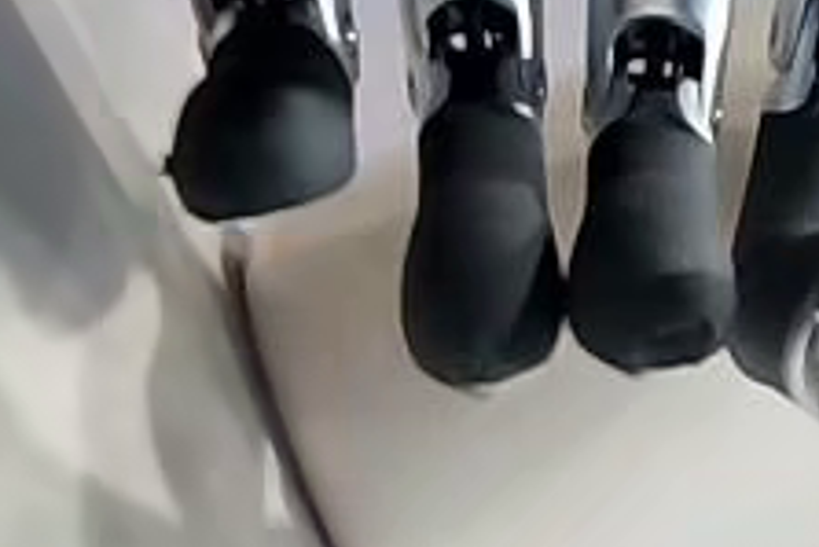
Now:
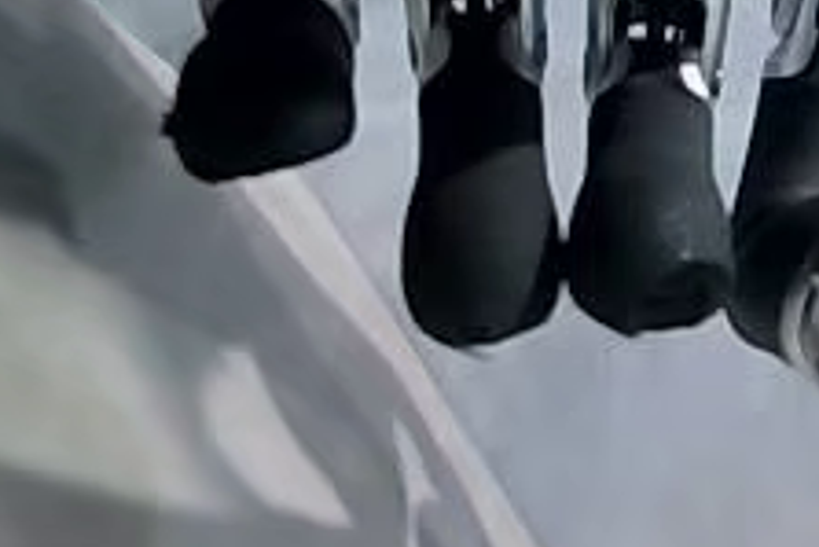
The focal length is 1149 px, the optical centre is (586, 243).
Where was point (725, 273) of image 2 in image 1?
on the gripper
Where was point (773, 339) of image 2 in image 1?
on the gripper
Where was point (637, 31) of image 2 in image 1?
moved
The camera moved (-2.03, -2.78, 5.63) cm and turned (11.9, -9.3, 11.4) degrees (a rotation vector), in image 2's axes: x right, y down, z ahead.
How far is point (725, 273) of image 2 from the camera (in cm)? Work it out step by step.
Match in image 1: it moves with the camera, so can't triangulate
Estimated depth ≈ 12.0 cm
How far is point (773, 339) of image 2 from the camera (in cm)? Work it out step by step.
Match in image 1: it moves with the camera, so can't triangulate
Estimated depth ≈ 12.0 cm
